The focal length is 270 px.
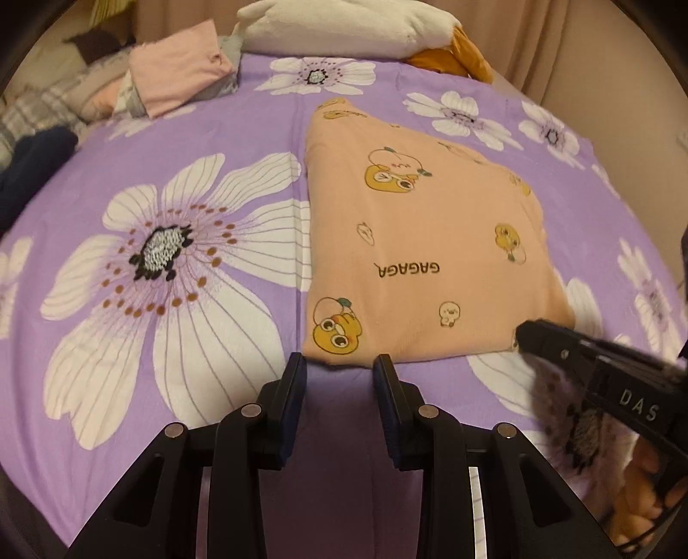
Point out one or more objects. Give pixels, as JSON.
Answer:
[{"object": "pillow", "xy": [344, 25]}]

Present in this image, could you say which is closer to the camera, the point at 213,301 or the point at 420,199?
the point at 213,301

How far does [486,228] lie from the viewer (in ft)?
0.481

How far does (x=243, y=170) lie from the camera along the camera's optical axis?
204mm

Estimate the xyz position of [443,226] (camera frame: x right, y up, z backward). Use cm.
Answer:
(5.9, 4.1, -14.4)

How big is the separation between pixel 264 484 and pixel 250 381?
0.047m

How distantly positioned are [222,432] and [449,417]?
69 millimetres

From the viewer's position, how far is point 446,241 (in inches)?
5.48

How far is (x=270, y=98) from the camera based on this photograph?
340 millimetres

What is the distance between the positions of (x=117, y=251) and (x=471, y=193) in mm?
263

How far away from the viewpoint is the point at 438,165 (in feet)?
0.575

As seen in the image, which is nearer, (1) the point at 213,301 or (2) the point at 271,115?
(1) the point at 213,301

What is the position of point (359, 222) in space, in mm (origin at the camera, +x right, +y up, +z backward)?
(8, 40, -139)

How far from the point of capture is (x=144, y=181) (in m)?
0.196

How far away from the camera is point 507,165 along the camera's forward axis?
276mm

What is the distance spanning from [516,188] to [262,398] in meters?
0.231

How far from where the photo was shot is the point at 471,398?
0.366ft

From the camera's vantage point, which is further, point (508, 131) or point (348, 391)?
point (508, 131)
